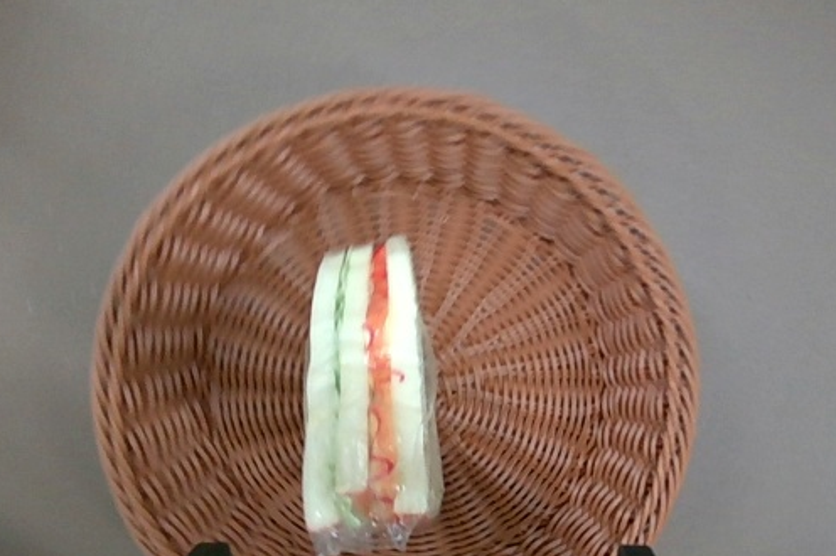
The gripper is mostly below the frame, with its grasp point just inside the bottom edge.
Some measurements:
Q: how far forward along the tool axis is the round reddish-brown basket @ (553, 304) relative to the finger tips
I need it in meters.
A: Approximately 0.205 m.
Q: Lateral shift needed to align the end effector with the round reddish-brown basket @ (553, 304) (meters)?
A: For the round reddish-brown basket @ (553, 304): 0.055 m to the right.
